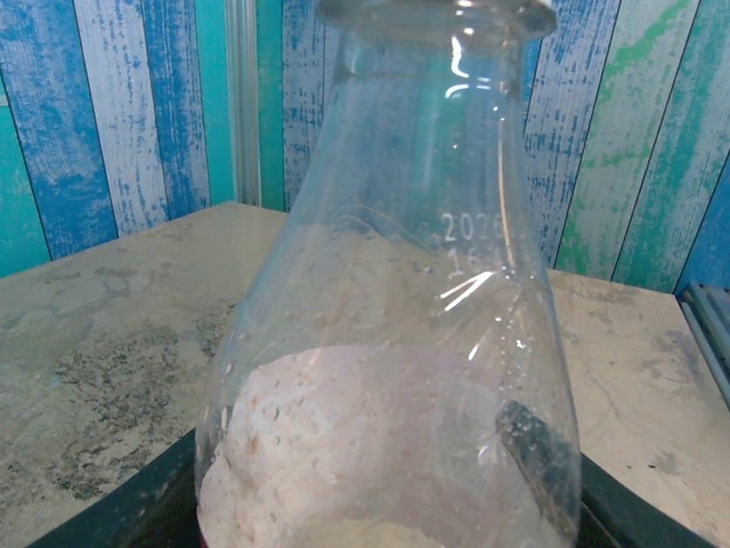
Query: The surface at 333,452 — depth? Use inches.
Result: 2.8
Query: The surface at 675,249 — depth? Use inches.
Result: 23.7
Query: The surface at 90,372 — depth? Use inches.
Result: 13.9
